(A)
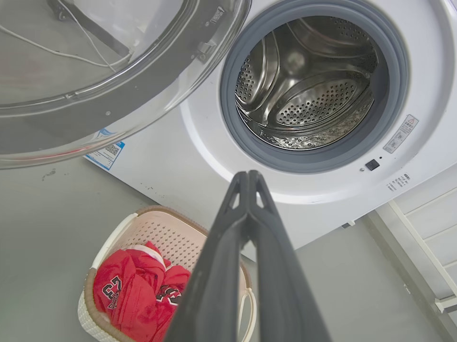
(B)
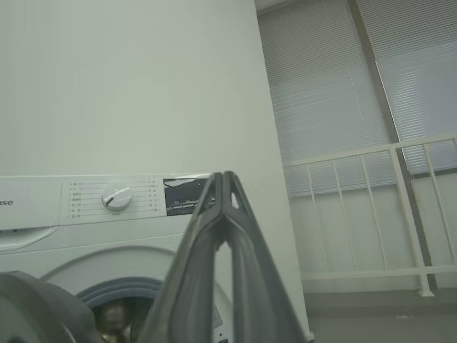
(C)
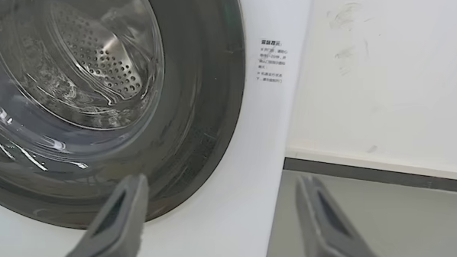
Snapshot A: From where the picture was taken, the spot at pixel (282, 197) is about 56.7 centimetres away.
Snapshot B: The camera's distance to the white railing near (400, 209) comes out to 160.4 centimetres.
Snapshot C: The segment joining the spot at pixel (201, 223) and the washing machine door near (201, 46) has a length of 26.8 centimetres.
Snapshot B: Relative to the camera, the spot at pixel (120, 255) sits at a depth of 45.6 centimetres.
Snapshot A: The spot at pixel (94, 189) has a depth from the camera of 60.4 centimetres.
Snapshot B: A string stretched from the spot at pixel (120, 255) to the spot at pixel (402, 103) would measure 189.7 centimetres.
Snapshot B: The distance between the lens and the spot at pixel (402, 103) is 156.6 centimetres.
